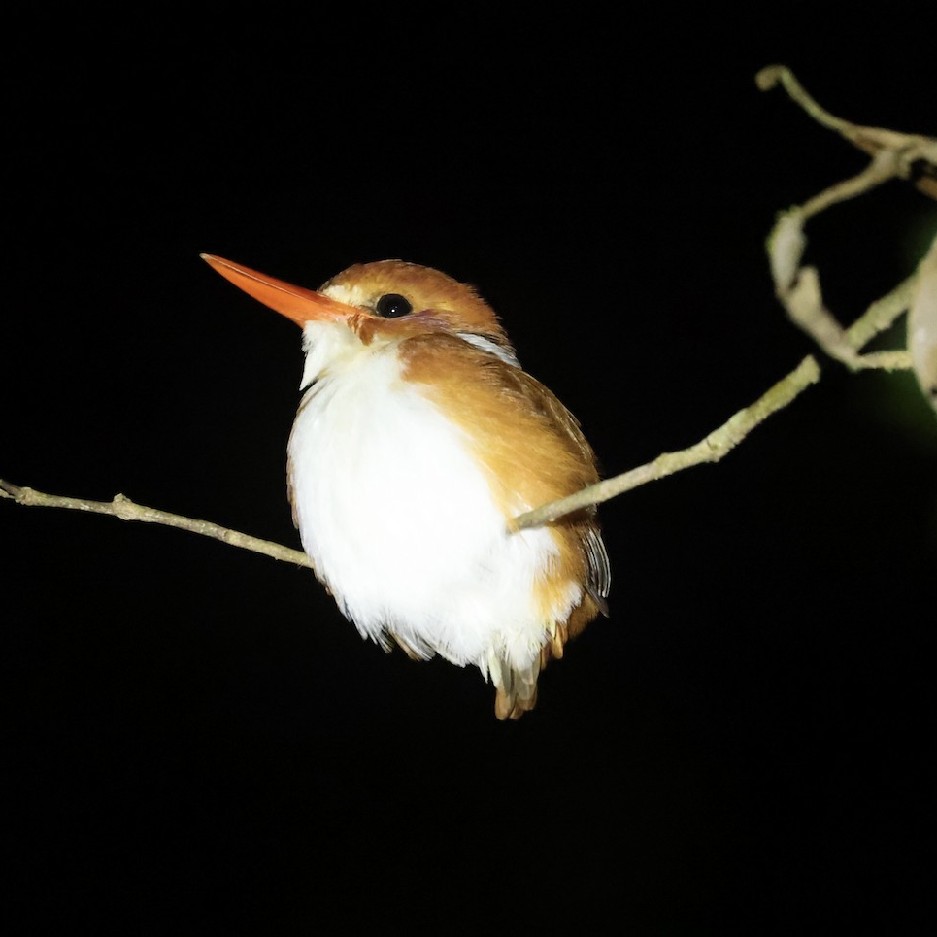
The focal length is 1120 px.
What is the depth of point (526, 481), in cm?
21.6
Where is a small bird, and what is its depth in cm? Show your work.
Location: (435, 475)
Edges: (337, 275), (532, 705)
Apparent span = √((532 - 337)² + (705 - 275)²) = 472 px
Real span ≈ 9.5 cm
Distance from the camera = focal length · real span / apparent span = 1120 · 9.5 / 472 = 22.5 cm
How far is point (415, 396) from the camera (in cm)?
21.6
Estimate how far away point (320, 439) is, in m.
0.223
